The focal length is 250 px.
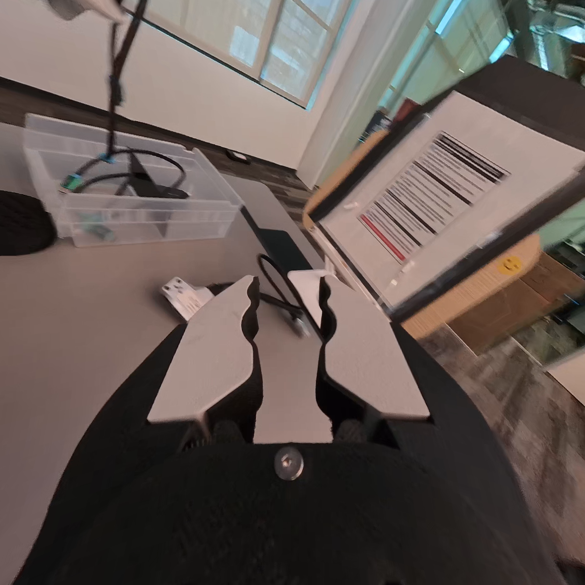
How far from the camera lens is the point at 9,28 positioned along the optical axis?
64.03 inches

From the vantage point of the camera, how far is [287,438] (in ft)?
1.107

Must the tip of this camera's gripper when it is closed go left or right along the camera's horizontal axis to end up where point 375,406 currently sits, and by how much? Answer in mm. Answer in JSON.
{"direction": "right", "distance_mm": 23}

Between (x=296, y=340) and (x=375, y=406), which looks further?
(x=296, y=340)

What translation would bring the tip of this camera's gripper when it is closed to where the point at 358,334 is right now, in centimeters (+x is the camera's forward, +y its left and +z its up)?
(-5.6, -2.5, -2.2)

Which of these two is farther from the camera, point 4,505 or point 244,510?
point 4,505

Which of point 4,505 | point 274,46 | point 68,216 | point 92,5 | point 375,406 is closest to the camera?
point 375,406

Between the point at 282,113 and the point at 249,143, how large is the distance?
50.8 centimetres

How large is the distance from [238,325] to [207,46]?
3171mm

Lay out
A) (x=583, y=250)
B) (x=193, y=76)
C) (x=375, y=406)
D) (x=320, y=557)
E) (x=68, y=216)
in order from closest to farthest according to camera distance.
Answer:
1. (x=320, y=557)
2. (x=375, y=406)
3. (x=68, y=216)
4. (x=193, y=76)
5. (x=583, y=250)

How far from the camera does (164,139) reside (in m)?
2.428

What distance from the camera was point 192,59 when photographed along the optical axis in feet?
7.206

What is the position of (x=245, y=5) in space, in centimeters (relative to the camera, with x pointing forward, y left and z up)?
(213.9, 41.3, 249.8)

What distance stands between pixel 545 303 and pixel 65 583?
9.163ft

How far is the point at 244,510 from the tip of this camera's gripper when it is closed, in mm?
111

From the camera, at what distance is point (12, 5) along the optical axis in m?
1.573

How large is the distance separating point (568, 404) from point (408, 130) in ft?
12.205

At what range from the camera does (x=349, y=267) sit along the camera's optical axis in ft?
1.446

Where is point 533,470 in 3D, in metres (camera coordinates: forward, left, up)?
(1.611, -1.579, -1.167)

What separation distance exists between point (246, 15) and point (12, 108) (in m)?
1.998

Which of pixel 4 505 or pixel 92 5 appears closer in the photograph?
pixel 4 505

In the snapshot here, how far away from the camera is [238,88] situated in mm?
2520

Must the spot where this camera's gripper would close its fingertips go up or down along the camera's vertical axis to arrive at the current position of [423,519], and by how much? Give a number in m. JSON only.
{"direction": "down", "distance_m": 0.047}

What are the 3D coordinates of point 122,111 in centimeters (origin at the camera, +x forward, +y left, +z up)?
(221.4, 153.0, 163.4)

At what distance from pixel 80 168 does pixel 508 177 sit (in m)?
0.689

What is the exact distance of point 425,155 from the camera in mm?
395

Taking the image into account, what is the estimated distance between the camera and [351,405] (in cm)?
6.6
